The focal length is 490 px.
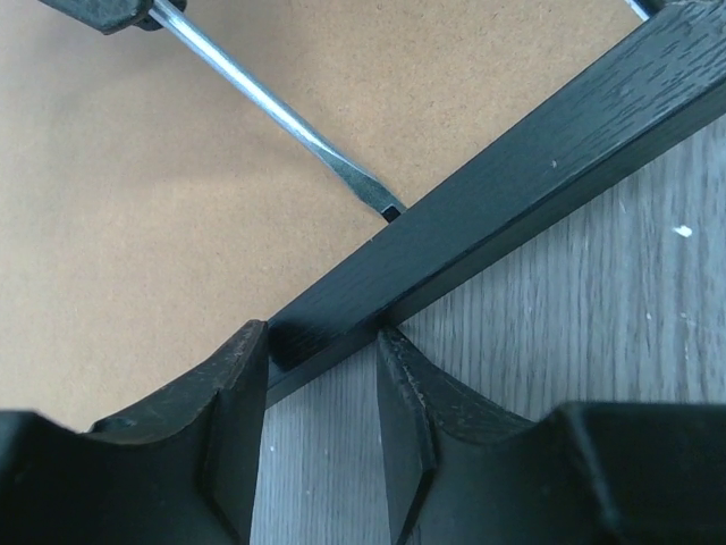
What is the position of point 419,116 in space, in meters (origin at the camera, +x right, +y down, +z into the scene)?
(0.016, -0.044, 0.141)

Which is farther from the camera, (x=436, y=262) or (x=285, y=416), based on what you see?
(x=285, y=416)

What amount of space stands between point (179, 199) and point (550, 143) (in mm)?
140

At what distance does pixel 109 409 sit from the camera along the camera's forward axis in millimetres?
210

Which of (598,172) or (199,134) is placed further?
(199,134)

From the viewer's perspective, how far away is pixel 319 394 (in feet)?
0.56

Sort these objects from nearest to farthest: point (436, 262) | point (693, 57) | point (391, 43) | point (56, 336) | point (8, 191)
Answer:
point (693, 57) → point (436, 262) → point (391, 43) → point (56, 336) → point (8, 191)

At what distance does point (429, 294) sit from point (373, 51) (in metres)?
0.08

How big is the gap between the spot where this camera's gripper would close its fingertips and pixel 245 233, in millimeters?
48

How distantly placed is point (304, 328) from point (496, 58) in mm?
90

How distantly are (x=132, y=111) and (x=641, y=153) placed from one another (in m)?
0.20

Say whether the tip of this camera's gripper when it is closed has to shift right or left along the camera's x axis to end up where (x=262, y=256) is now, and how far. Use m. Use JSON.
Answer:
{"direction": "left", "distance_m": 0.021}

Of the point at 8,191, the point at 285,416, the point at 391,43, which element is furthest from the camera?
the point at 8,191

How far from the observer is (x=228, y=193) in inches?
6.92

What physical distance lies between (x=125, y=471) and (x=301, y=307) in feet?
0.33

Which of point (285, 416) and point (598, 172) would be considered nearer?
point (598, 172)

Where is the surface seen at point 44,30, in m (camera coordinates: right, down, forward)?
(-0.177, -0.135, 0.259)

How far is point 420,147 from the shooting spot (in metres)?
0.14

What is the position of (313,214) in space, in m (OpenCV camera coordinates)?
(-0.016, -0.019, 0.155)

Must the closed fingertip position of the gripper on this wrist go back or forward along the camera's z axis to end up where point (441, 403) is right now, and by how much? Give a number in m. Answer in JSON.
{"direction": "back", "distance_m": 0.063}

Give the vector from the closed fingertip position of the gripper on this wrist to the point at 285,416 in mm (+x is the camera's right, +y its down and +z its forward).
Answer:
(-16, 34, 29)

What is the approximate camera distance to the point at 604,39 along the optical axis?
0.385 feet

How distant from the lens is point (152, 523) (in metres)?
0.05

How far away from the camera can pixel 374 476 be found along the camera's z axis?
6.15 inches

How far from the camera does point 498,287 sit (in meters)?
0.14

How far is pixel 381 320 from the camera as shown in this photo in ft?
0.45

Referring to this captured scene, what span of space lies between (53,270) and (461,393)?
236mm
